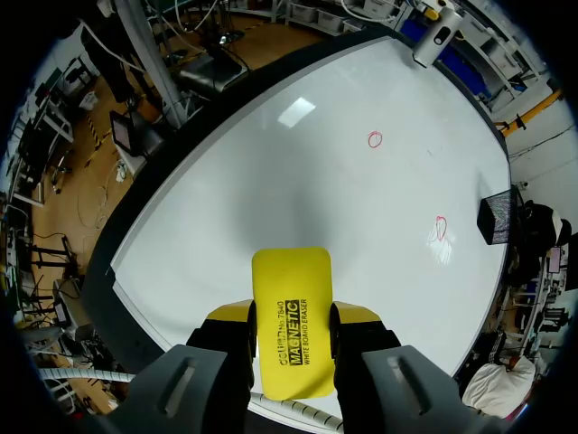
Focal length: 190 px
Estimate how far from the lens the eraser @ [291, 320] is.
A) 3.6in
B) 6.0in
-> A)
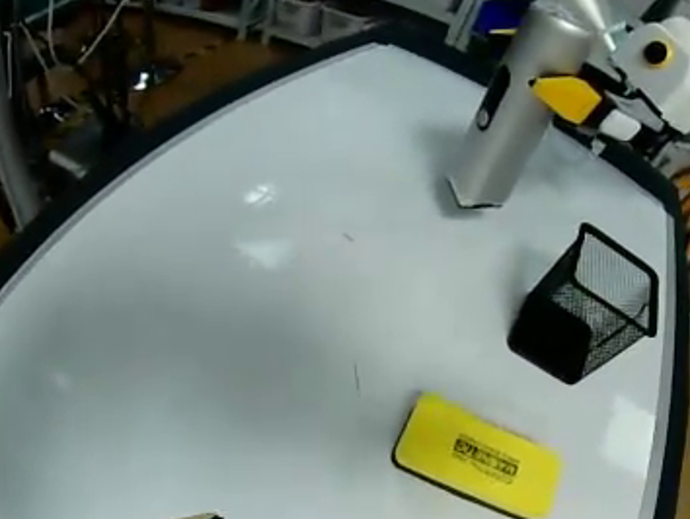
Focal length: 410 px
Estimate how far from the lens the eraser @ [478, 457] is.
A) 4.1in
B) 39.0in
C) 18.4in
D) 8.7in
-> D)
